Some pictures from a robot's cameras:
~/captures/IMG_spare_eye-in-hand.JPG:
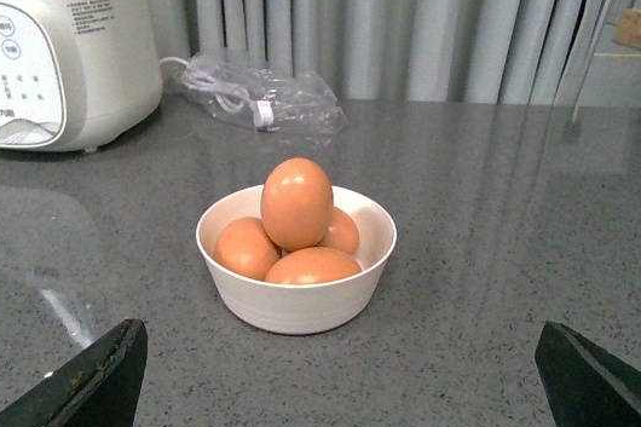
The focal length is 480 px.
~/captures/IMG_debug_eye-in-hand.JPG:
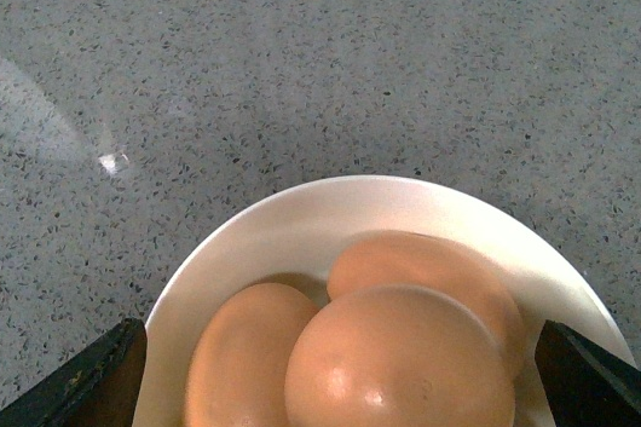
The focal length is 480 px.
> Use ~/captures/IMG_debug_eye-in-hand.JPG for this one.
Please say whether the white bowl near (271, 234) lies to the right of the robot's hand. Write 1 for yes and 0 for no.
0
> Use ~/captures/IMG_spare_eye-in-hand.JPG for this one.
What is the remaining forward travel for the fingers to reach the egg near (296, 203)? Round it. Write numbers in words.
Six inches.
